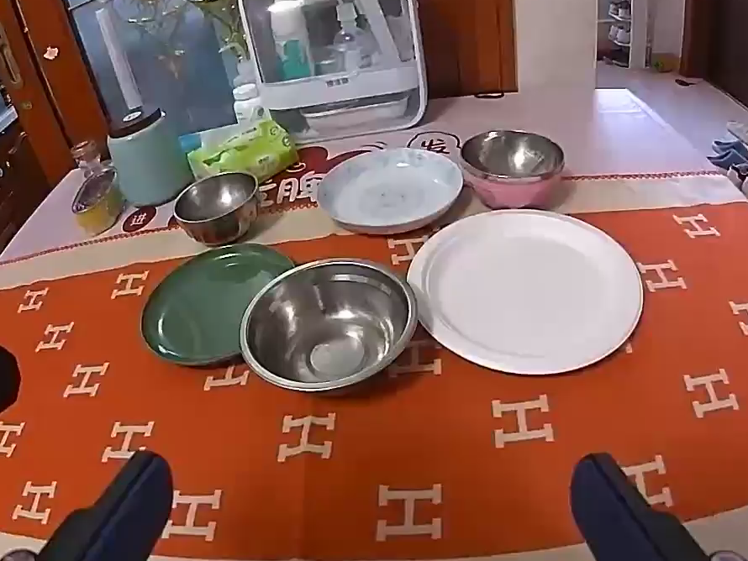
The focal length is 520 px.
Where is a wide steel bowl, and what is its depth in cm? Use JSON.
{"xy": [325, 325], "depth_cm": 48.6}
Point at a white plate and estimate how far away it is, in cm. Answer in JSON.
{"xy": [517, 290], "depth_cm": 48.9}
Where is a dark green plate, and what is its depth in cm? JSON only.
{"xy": [194, 310], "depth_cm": 53.3}
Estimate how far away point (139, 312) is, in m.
0.55
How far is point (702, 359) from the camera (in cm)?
39.6
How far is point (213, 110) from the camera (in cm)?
91.0
